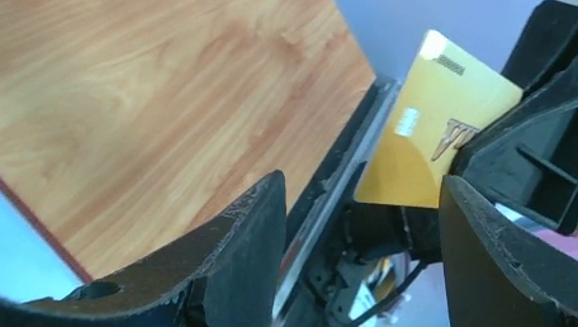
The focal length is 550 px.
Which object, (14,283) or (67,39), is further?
(67,39)

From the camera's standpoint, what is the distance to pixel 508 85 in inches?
7.76

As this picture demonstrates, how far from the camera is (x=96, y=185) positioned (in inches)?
14.87

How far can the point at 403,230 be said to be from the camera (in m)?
0.535

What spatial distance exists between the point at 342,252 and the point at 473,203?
454mm

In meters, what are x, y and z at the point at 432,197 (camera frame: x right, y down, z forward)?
(0.050, 0.012, 0.187)

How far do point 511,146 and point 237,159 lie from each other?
1.038 ft

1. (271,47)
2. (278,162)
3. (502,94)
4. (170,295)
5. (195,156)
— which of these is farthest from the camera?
(271,47)

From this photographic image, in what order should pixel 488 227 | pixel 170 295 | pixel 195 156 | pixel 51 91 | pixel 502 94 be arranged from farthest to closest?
pixel 195 156 > pixel 51 91 > pixel 502 94 > pixel 488 227 > pixel 170 295

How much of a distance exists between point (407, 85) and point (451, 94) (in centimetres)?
2.1

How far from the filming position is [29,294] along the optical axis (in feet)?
1.023

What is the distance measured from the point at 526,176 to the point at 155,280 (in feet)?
0.606

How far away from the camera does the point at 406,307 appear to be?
64.6 cm

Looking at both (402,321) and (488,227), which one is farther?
(402,321)

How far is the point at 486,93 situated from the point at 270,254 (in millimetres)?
109

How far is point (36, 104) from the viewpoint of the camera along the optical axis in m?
0.360

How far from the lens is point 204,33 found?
50.0cm

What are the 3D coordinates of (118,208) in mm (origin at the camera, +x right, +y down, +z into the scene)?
(-111, 29, 386)

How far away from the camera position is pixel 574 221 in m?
0.230

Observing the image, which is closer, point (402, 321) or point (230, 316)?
point (230, 316)

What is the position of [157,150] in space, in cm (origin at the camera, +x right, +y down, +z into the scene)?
(-9.5, -1.1, 42.4)

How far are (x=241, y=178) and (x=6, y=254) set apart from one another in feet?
0.693

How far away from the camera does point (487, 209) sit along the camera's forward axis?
0.361 feet
